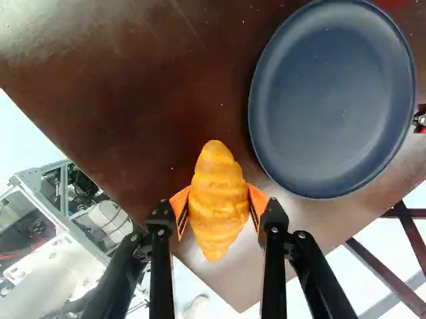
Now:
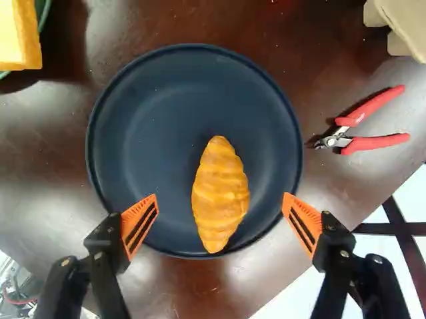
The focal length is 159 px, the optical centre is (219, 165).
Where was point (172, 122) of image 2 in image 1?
[329, 65]
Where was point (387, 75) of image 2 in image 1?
out of view
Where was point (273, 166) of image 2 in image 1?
[384, 129]
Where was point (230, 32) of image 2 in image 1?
[389, 10]
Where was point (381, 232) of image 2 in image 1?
[387, 215]
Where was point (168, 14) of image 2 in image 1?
out of view
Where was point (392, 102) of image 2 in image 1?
out of view
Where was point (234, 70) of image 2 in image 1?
[392, 39]
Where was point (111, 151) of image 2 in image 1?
[272, 74]
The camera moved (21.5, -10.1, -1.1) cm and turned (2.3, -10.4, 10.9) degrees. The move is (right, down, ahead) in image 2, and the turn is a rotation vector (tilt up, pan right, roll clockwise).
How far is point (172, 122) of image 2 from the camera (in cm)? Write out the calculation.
Match in image 1: (329, 65)
Lens distortion: small
With the camera's turn undone = (329, 65) rotated by (-2.3, 10.4, -10.9) degrees = (349, 36)
Shift in x = 349 - 172 = 177 px
Pixels from centre = 349 - 219 = 130 px
Depth = (focal length * move right - pixels from centre * move ahead) / shift = (159 * 21.5 - 130 * (-1.1)) / 177 = (3418.5 - (-143)) / 177 = 3561.5 / 177 = 20.1 cm
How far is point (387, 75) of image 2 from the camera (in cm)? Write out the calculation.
Match in image 1: out of view, so can't triangulate
Depth ≈ 18.8 cm
